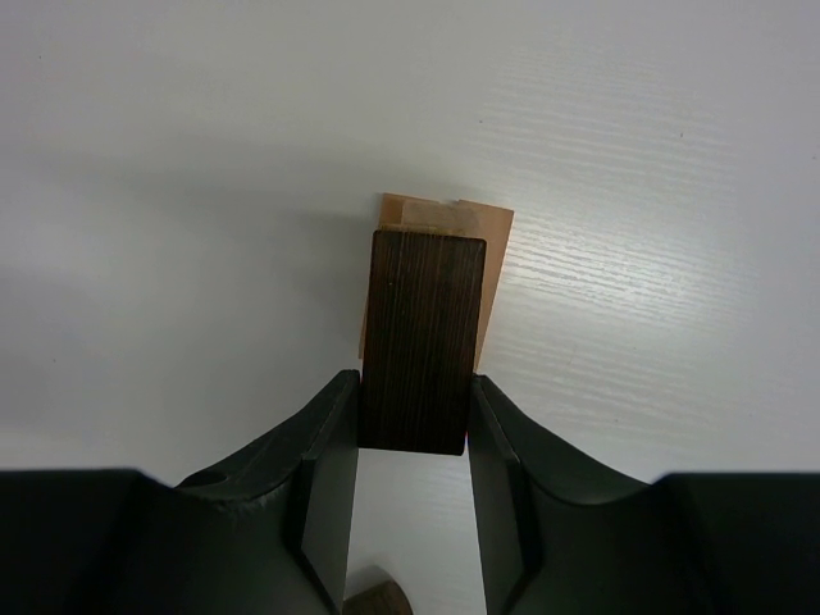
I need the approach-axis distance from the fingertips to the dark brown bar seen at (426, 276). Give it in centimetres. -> 1.2 centimetres
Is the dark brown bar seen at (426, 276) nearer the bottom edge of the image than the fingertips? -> no
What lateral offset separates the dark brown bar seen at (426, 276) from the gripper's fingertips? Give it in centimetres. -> 0.5 centimetres right
